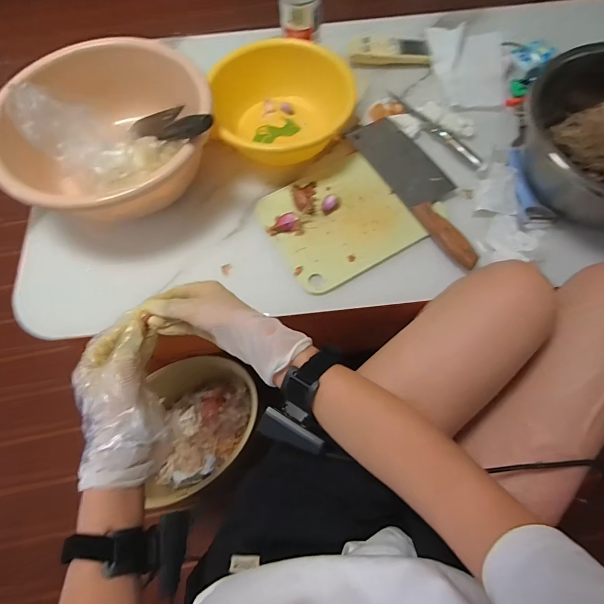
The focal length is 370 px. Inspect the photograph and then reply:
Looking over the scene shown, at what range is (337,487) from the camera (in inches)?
15.09

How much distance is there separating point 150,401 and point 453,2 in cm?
214.2

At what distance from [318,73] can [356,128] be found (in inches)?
3.95

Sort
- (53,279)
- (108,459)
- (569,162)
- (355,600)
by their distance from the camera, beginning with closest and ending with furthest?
(355,600) → (108,459) → (569,162) → (53,279)

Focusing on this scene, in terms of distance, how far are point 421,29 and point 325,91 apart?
0.23 meters

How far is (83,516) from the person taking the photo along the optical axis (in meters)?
0.34

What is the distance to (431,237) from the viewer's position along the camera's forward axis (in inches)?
20.22

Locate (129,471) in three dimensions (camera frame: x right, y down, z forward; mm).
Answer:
(-171, 168, 366)

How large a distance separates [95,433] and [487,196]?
0.57 m

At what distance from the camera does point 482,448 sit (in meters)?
0.40

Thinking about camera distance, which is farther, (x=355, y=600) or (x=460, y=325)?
(x=460, y=325)

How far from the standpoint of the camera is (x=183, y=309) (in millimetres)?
405

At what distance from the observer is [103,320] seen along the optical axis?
48.6 cm

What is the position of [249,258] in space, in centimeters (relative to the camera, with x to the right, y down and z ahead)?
(-7.4, -6.2, 52.4)

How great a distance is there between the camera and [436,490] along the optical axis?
30.5cm

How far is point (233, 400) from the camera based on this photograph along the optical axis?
0.71 metres

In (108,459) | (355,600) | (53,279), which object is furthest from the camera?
(53,279)

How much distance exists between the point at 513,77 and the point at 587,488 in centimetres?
134.6

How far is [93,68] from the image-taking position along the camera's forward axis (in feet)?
1.57

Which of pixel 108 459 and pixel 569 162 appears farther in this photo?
pixel 569 162

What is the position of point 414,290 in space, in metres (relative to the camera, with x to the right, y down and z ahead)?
(0.149, -0.015, 0.491)

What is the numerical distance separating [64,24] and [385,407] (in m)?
2.23
